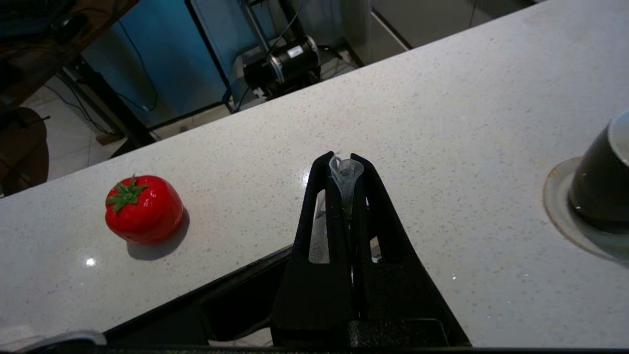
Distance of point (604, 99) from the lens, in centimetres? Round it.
38 centimetres.
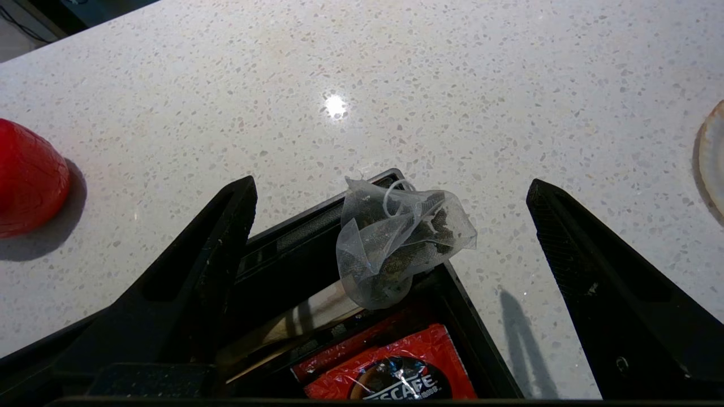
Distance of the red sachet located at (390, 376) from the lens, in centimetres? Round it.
14 centimetres.
